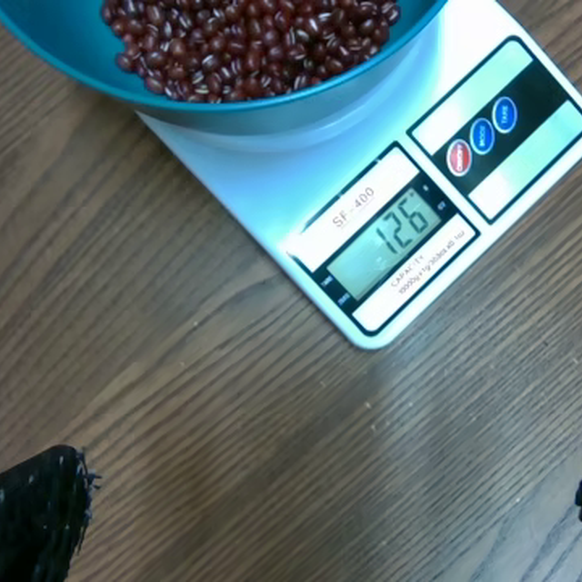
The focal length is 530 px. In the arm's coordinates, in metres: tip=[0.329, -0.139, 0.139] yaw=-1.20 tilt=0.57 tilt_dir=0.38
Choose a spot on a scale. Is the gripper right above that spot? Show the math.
Scale: at (375, 196)
Going straight down, the gripper lands at: (343, 402)
Gap right in the picture ≈ 0.013 m
Gap up in the picture ≈ 0.091 m
Picture right, in the arm's axes = (cos(yaw), sin(yaw)) = (cos(-1.20), sin(-1.20)) = (0.362, -0.932)
Picture up, in the arm's axes = (-sin(yaw), cos(yaw)) = (0.932, 0.362)
Move = gap right · picture right + gap up · picture up = 0.013 · (0.362, -0.932) + 0.091 · (0.932, 0.362) = (0.090, 0.021) m
Target = tip + move = (0.329, -0.139) + (0.090, 0.021) = (0.419, -0.118) m
Distance to move = √(0.090² + 0.021²) = 0.092 m
Lined up (within 0.02 m)? 0.092 ≥ 0.02, so no
